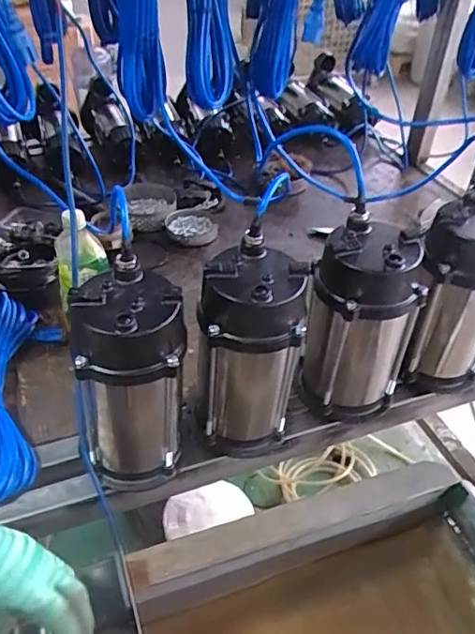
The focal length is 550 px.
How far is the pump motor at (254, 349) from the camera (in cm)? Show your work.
Edge pixels: (255, 218), (235, 451)
True size: about 28.4 cm
Apparent size = sqrt((255 - 235)^2 + (451 - 218)^2) = 234 px
Distance from the camera = focal length * true size / apparent size = 550 * 28.4 / 234 = 66.8 cm
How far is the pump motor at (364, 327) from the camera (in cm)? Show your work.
Edge pixels: (390, 223), (325, 415)
True size: about 26.6 cm
Apparent size = sqrt((390 - 325)^2 + (415 - 223)^2) = 203 px
Distance from the camera = focal length * true size / apparent size = 550 * 26.6 / 203 = 72.1 cm
